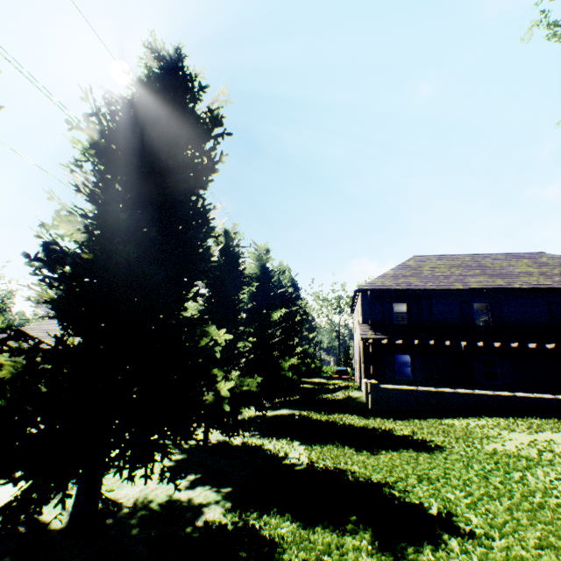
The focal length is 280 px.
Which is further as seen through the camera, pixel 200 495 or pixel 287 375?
pixel 287 375

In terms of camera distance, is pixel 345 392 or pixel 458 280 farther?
pixel 458 280

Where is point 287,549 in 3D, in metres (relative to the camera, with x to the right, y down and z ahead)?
(0.10, 4.19, 4.38)

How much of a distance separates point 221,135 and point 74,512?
9.00 m

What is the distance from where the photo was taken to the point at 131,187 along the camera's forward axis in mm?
6969

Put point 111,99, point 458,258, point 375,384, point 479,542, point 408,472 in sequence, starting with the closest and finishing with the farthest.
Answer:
point 479,542
point 408,472
point 111,99
point 375,384
point 458,258

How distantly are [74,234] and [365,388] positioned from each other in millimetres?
15347

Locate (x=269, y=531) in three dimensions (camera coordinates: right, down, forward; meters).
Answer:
(-0.20, 4.52, 5.05)

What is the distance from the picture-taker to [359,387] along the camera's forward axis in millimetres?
20969

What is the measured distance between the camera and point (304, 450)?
32.2ft

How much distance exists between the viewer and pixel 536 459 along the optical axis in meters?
7.12

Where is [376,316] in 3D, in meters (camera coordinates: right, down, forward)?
(6.70, 2.48, 19.58)

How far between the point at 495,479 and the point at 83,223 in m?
11.0

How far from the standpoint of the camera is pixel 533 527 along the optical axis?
4.29 meters

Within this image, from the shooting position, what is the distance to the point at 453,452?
7871 mm

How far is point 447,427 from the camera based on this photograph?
1078 cm

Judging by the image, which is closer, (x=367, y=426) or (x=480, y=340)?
(x=367, y=426)

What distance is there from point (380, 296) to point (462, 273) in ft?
22.2

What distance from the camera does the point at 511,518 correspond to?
452 centimetres

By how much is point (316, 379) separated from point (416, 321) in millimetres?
17270

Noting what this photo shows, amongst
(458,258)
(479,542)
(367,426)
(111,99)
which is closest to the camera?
(479,542)

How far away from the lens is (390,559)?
3.84 meters

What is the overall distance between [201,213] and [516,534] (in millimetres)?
8488
